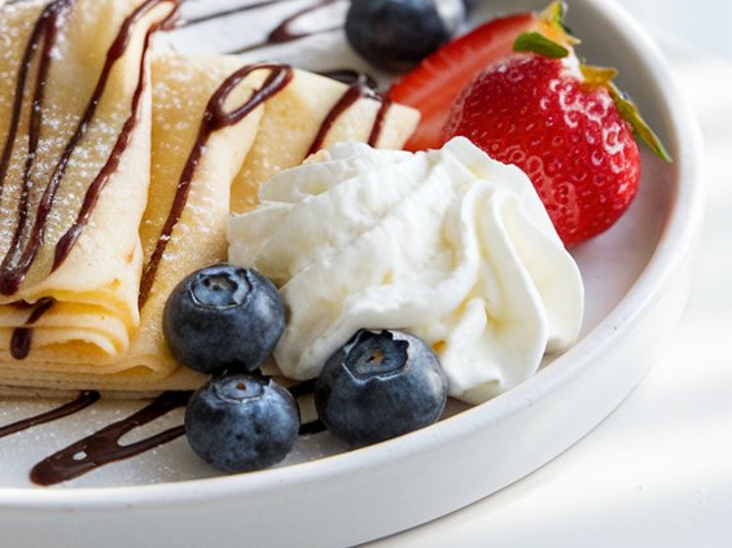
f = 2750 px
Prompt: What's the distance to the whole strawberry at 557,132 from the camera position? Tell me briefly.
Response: It's about 21.3 inches away.

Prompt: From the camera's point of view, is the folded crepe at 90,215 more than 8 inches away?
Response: yes

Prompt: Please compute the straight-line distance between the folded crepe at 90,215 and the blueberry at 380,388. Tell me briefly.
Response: They're about 2.7 inches apart.

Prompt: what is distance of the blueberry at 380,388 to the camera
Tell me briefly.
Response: Looks like 19.1 inches.

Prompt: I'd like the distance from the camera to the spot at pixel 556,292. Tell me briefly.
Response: Its depth is about 20.2 inches.

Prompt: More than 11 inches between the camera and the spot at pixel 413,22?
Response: yes

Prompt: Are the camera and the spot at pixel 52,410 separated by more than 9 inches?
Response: yes

